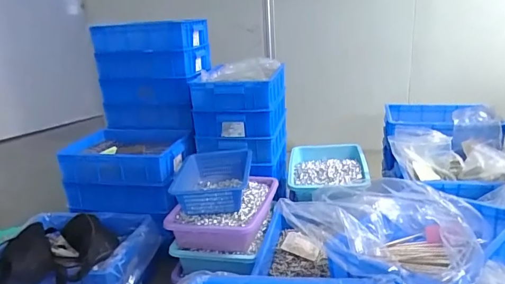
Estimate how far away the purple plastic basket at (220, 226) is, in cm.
127.7
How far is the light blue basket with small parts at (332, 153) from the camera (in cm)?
150.7
